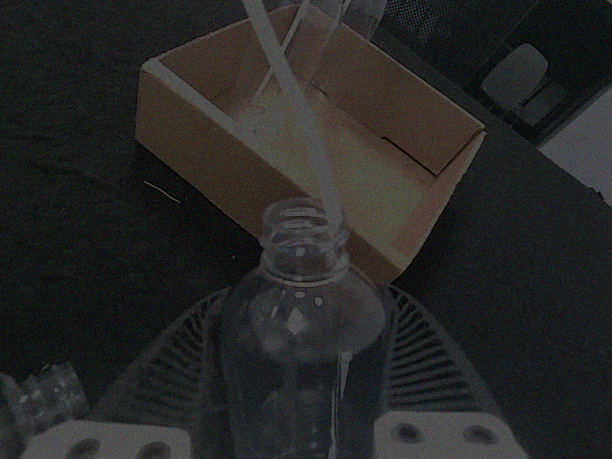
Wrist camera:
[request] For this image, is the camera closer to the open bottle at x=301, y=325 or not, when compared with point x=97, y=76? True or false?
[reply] true
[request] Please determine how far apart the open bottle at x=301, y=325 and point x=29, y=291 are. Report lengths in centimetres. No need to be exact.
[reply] around 13 cm
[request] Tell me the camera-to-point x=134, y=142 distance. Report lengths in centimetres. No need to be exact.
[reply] around 23 cm
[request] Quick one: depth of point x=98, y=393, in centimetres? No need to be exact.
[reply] around 16 cm
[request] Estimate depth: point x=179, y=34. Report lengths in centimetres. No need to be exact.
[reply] around 29 cm
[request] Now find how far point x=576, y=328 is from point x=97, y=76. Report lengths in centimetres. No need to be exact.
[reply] around 33 cm
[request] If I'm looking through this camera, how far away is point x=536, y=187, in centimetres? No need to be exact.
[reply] around 35 cm
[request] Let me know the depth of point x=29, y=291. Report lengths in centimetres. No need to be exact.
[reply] around 17 cm
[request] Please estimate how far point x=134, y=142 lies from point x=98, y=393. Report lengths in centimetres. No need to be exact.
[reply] around 13 cm
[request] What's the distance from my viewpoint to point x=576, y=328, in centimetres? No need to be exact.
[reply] around 28 cm
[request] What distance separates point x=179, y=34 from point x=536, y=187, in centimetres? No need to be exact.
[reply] around 29 cm
